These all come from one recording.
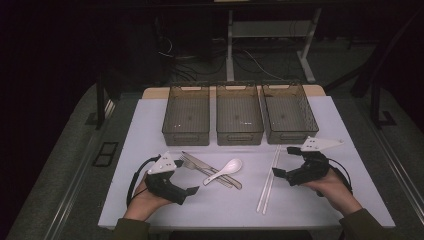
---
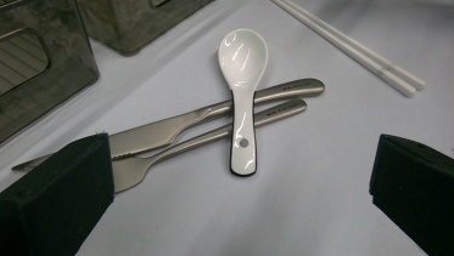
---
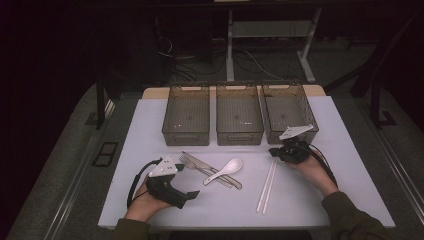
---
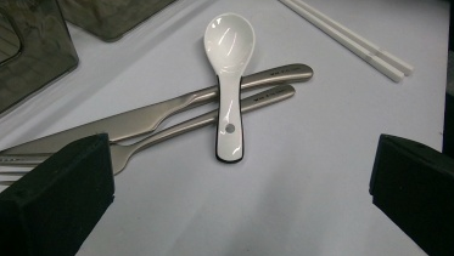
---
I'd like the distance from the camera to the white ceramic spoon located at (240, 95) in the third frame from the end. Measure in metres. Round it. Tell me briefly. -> Roughly 0.20 m.
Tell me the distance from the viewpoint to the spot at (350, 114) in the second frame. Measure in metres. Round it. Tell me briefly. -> Depth: 0.22 m.
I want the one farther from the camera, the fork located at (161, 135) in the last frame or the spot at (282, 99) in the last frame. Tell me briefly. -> The more distant is the spot at (282, 99) in the last frame.
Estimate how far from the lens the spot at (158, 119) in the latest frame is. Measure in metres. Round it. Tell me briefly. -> Roughly 0.18 m.
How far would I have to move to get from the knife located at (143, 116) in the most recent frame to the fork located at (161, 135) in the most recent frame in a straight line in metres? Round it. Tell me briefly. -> Around 0.02 m, point to point.
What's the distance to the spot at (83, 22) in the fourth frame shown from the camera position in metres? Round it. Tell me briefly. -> I'd say 0.22 m.
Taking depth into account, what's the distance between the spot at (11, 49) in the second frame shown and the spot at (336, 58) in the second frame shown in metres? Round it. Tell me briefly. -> Somewhere around 0.30 m.
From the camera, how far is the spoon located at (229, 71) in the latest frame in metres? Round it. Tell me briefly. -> It's about 0.20 m away.
